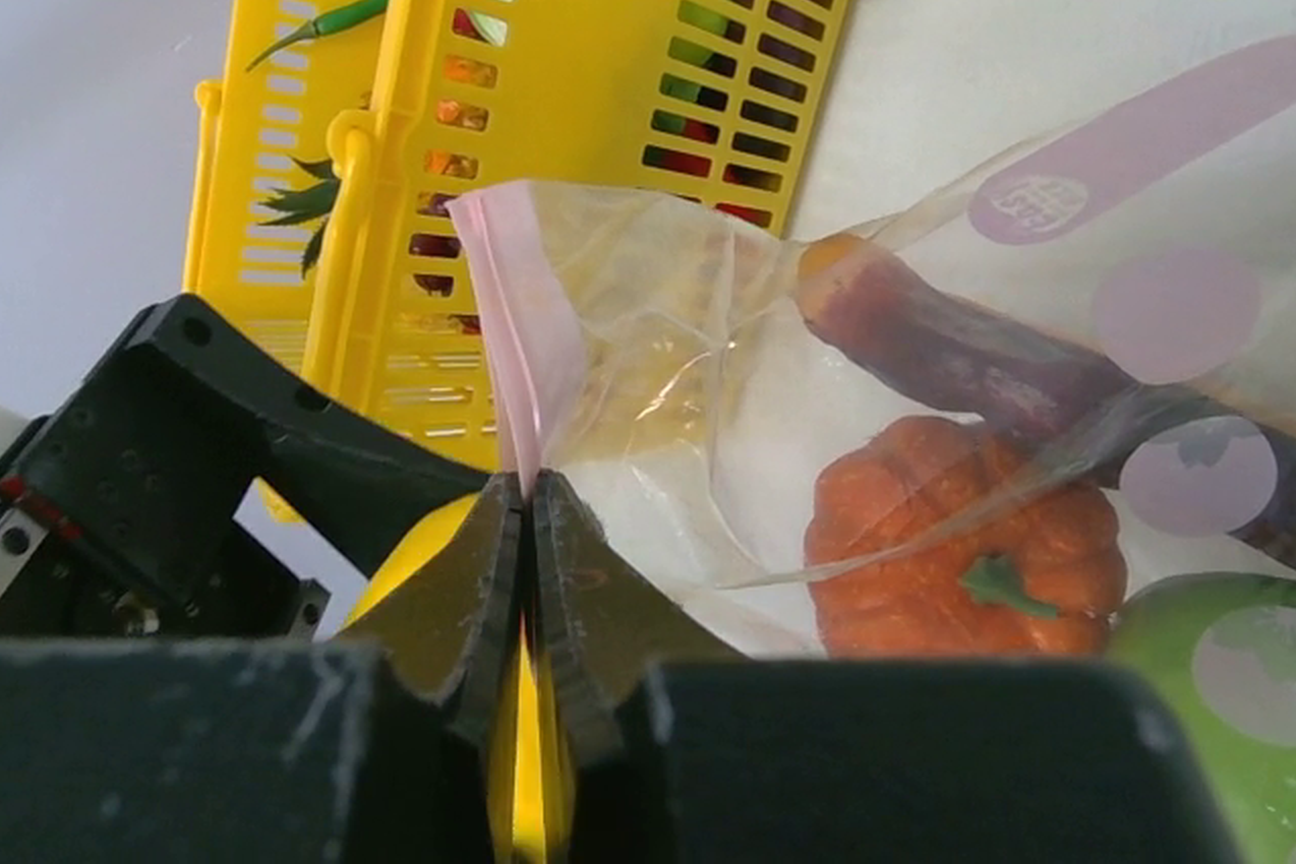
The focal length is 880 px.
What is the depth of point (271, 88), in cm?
55.9
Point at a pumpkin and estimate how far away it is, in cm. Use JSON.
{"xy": [1012, 584], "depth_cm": 22.8}
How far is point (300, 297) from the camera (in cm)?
61.1
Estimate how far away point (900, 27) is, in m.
0.40
